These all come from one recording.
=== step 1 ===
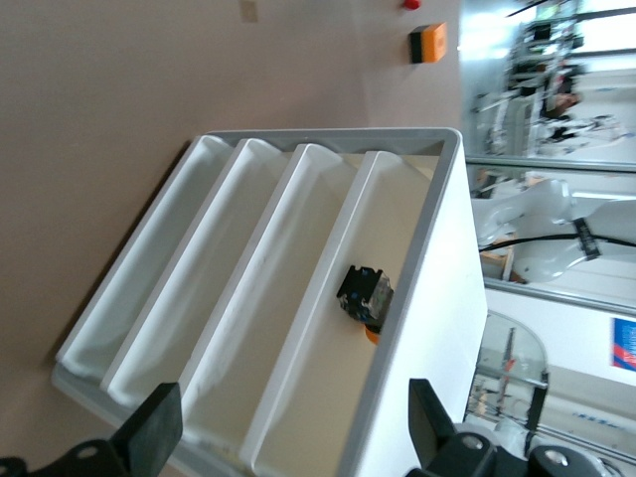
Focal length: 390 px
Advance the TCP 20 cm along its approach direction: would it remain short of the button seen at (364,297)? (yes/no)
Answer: No
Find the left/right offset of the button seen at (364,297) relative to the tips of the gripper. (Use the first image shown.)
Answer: Right: 4.4 cm
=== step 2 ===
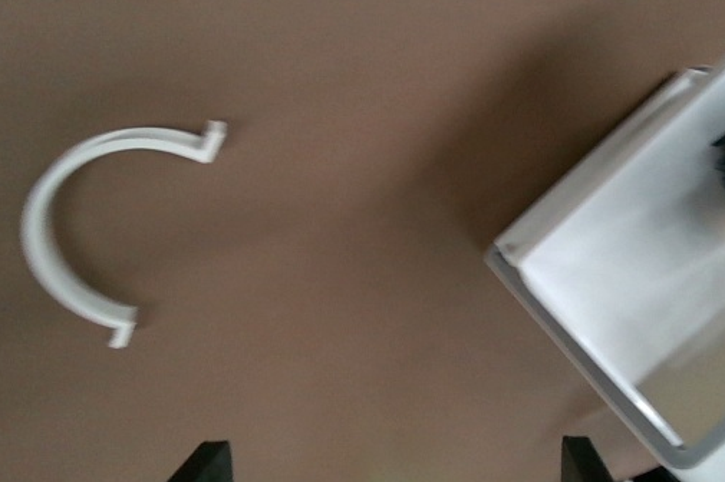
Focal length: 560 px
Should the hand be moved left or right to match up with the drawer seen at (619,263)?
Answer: Right
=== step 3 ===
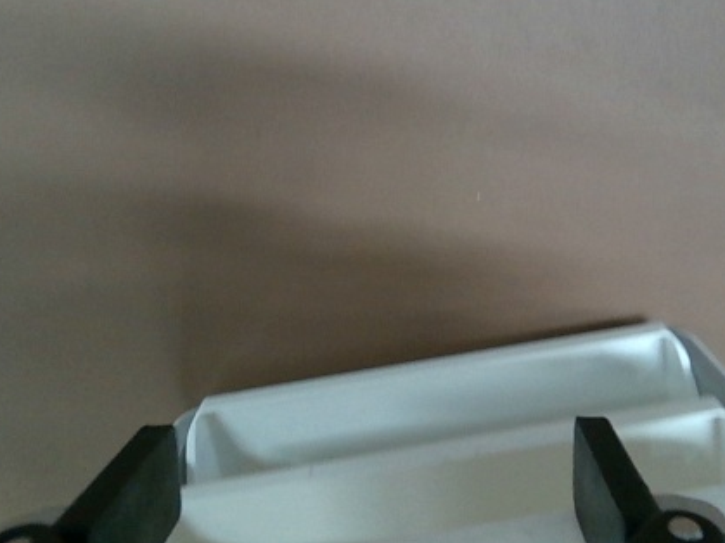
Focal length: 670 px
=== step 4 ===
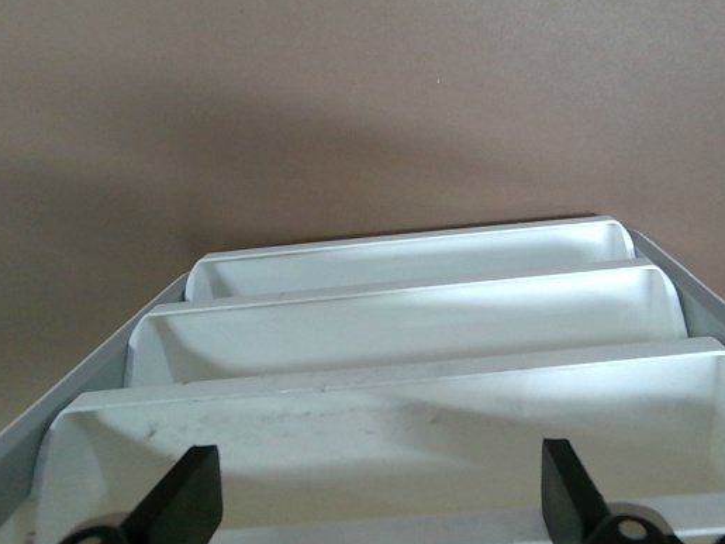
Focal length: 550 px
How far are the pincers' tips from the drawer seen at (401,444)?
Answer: About 4.3 cm
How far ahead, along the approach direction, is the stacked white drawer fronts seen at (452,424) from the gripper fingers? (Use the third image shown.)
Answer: About 18.2 cm
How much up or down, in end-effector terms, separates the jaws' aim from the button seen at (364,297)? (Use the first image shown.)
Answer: Up: 0.7 cm
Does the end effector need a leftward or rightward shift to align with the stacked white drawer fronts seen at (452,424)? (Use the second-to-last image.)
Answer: Right
